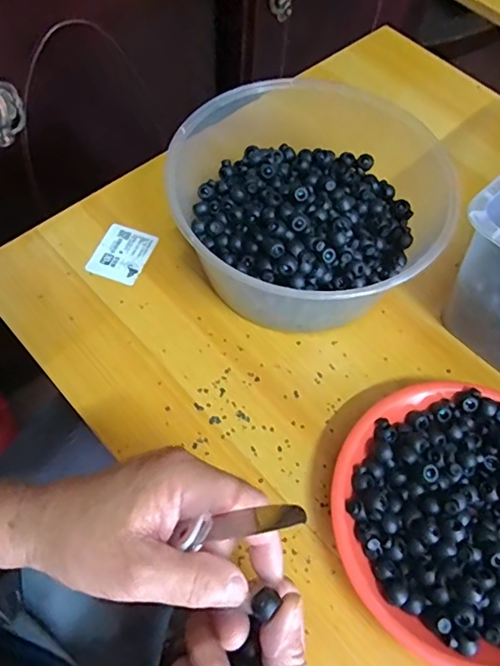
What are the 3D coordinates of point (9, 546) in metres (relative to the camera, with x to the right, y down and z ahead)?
(-0.118, 0.105, 0.257)

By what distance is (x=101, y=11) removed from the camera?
1.723 ft

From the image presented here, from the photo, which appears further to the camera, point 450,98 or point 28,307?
point 450,98

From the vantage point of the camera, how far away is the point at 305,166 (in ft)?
1.580

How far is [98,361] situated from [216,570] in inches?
8.99

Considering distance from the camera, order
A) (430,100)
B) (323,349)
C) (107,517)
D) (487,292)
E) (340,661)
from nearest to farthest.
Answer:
(107,517)
(340,661)
(487,292)
(323,349)
(430,100)

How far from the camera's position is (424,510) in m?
0.368

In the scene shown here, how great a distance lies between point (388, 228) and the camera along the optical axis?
17.98 inches

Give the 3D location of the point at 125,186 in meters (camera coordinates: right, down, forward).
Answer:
(-0.125, -0.146, 0.525)

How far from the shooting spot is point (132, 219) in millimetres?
509

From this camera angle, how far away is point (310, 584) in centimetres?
37.0

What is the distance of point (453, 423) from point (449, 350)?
0.262 ft

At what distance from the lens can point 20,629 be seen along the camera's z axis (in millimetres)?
377

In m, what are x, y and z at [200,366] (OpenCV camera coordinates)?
(-0.041, 0.028, 0.441)

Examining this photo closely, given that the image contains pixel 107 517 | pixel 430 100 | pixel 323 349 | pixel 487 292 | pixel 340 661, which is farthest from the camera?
pixel 430 100

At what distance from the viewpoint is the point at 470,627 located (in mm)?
334

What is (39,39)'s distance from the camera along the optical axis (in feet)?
1.661

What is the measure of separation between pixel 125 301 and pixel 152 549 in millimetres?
261

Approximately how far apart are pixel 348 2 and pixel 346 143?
0.321 meters

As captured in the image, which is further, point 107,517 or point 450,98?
point 450,98

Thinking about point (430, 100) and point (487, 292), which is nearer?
point (487, 292)

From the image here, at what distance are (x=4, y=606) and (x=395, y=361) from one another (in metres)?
0.335

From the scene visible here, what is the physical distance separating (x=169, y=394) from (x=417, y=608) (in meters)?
0.235
